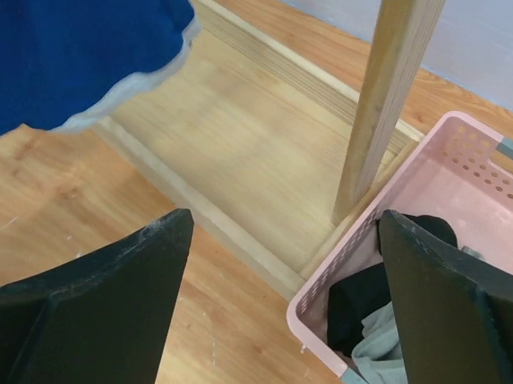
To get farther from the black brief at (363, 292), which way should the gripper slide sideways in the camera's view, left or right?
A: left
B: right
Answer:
A
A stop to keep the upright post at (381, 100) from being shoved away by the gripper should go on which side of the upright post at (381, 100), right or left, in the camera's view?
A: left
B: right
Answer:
B
